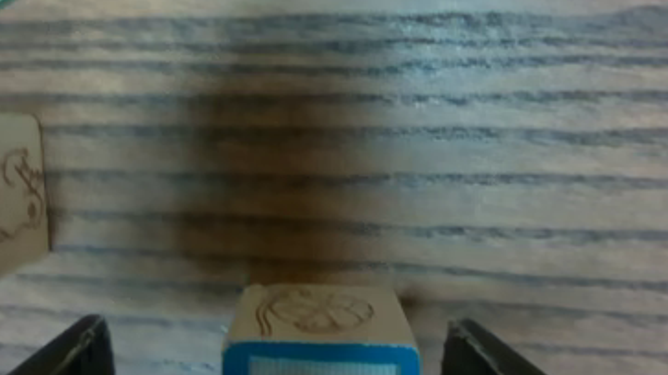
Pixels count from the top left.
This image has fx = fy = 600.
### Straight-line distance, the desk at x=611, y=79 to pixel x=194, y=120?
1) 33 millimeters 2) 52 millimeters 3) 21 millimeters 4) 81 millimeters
4

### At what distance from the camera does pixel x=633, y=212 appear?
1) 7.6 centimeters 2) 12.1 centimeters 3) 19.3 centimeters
2

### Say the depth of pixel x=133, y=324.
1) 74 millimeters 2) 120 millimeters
2

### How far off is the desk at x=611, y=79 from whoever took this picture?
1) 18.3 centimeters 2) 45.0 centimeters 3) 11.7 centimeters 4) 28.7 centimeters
3

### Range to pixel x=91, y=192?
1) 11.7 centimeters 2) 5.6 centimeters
1

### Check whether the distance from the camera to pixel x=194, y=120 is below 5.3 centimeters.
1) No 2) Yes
1

